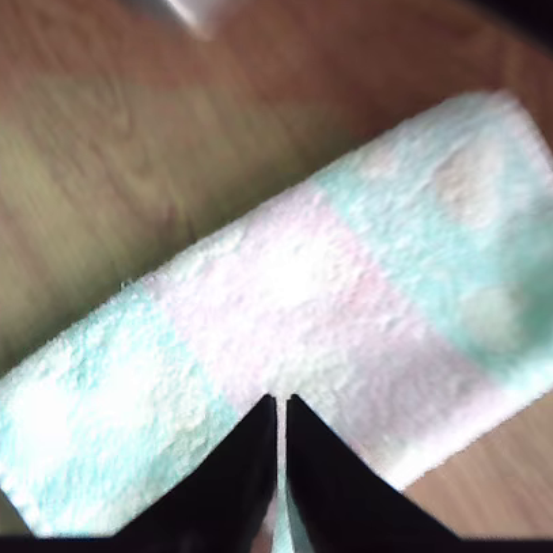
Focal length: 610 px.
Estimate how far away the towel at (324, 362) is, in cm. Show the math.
Real size ≈ 11.7 cm
Edges: (235, 220), (403, 488)
Size in the image = √((403 − 235)² + (488 − 220)²) = 316 px
Distance from the camera = focal length × real size / size in the image = 610 × 11.7 / 316 = 22.6 cm
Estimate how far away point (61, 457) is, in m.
0.217
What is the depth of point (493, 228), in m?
0.237
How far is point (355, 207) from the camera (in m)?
0.239
